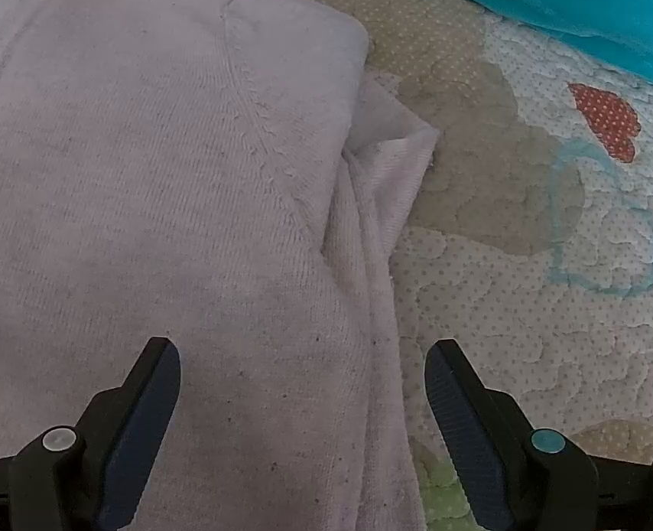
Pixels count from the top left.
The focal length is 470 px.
Q1. How long would a straight line from the pink garment at (96, 186) to the surface at (264, 74) be?
A1. ~7.9 cm

Q2. Depth of the pink garment at (96, 186) from the viewer?
A2. ~13.4 cm

Q3. How far from the camera would you say the surface at (210, 336) is?
A3. ~12.5 cm

Q4. Tell me the distance from the camera to the surface at (138, 389).
A4. ~8.8 cm

Q5. For this image, determine the depth of the surface at (154, 47).
A5. ~17.5 cm

Q6. Determine whether the surface at (93, 245) is located at a distance greater than 6 cm from the camera.
A6. yes

Q7. Please tell me the depth of the surface at (264, 74) as seen from the camera.
A7. ~17.1 cm

